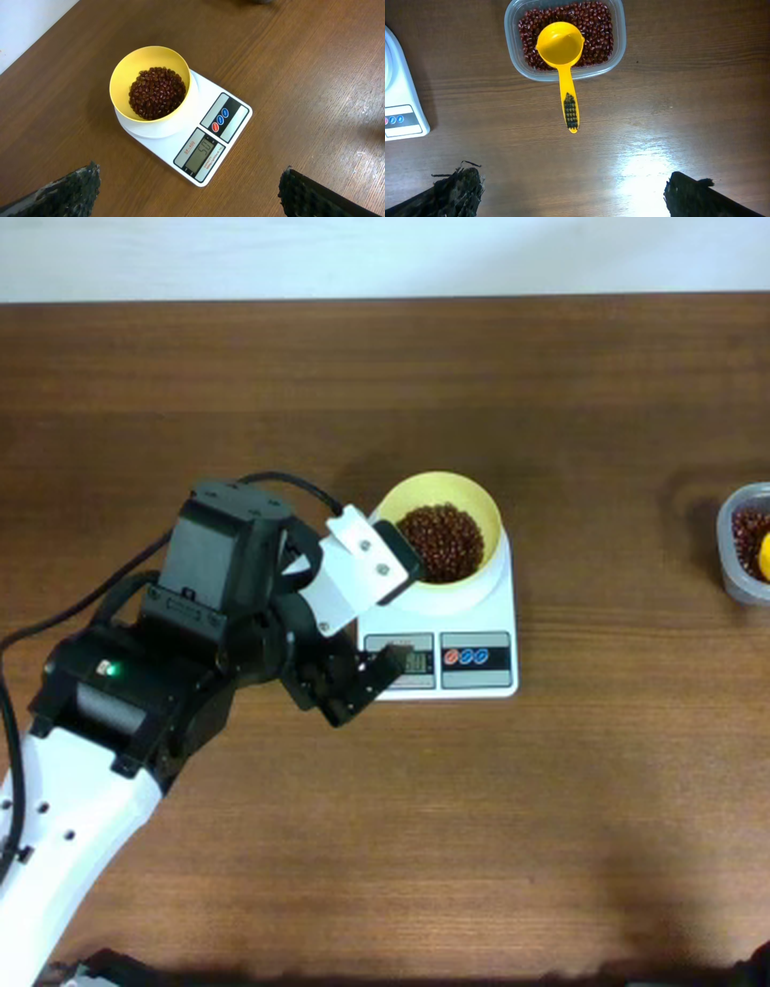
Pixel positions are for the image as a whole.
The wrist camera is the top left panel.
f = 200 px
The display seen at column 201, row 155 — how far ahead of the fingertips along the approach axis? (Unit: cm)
17.3

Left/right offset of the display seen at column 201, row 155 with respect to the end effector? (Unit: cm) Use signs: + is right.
+1.4

